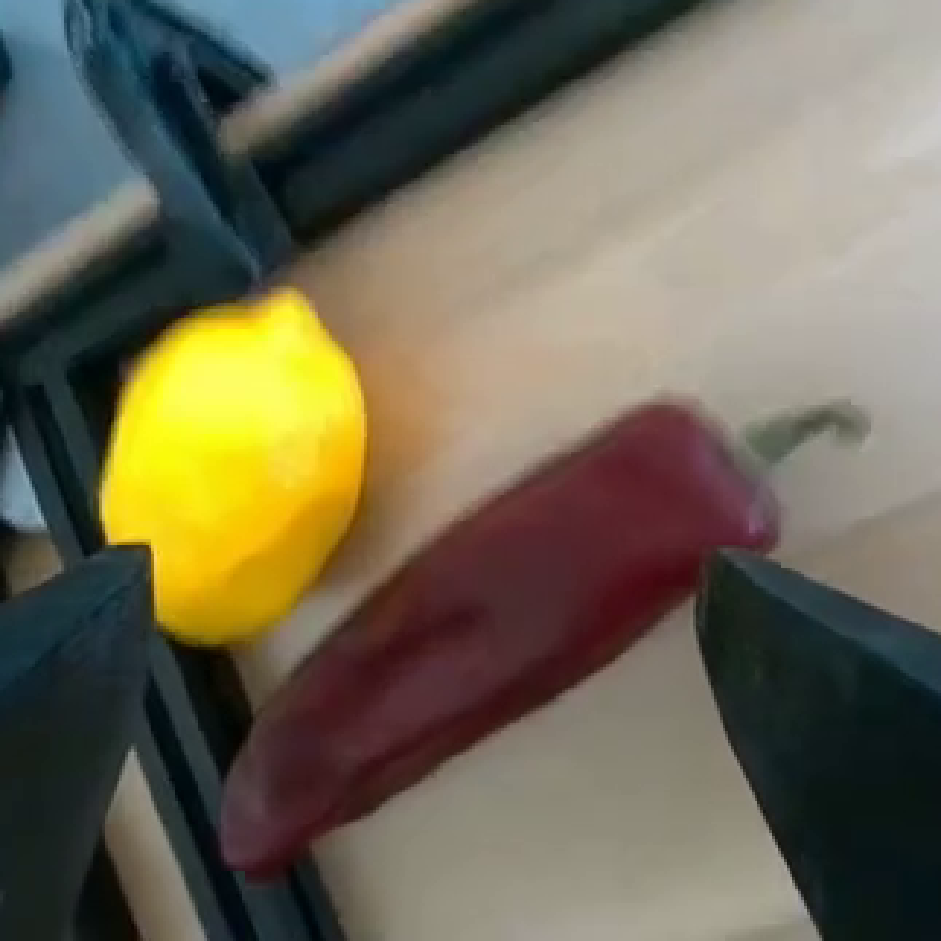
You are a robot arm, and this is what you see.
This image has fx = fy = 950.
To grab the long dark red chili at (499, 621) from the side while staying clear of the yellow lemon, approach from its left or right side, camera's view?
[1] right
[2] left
1
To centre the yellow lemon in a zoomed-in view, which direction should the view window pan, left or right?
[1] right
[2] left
2
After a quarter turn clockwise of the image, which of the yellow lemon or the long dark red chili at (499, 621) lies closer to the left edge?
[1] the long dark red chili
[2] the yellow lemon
1
